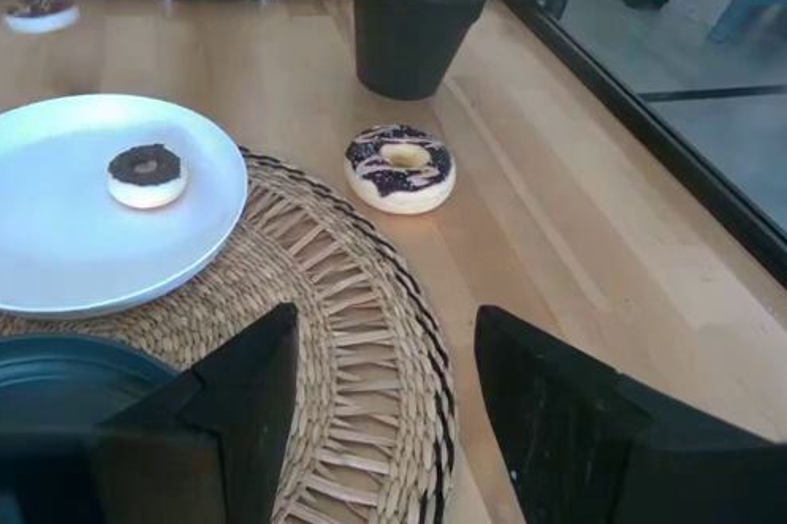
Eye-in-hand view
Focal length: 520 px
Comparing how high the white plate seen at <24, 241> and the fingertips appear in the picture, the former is higher.
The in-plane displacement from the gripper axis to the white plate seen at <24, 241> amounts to 20.5 centimetres left and 4.7 centimetres down.
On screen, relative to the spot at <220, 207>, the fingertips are lower.
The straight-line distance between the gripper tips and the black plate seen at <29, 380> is 20.7 centimetres.
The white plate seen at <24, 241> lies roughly 28.9 centimetres from the fingertips.
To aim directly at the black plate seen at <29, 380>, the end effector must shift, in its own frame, down.
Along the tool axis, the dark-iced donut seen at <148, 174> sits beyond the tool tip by 23.2 centimetres.
